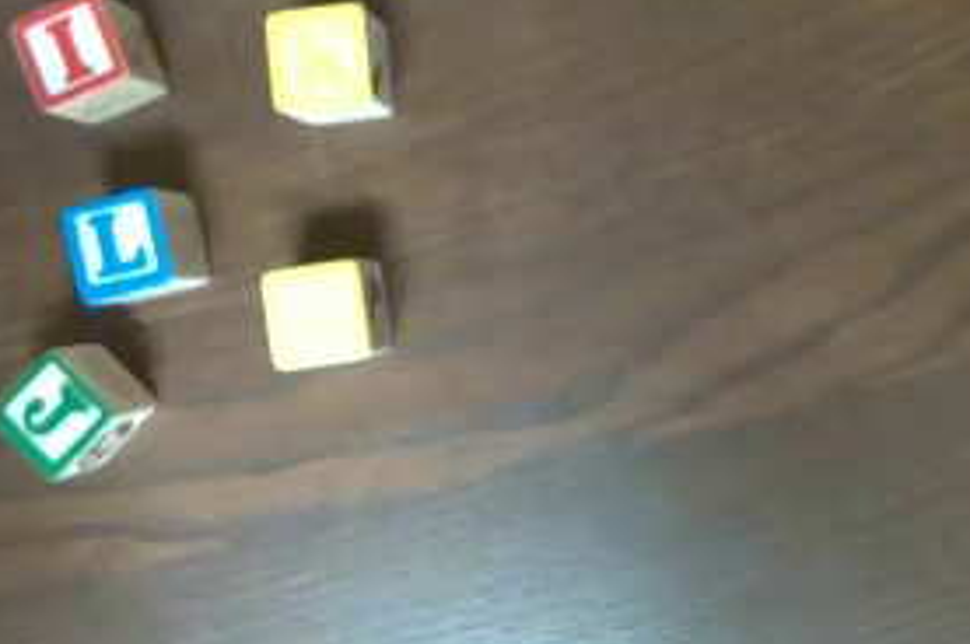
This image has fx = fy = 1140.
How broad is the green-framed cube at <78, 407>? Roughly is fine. About 0.04 m
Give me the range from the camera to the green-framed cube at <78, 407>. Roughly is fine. About 0.35 m
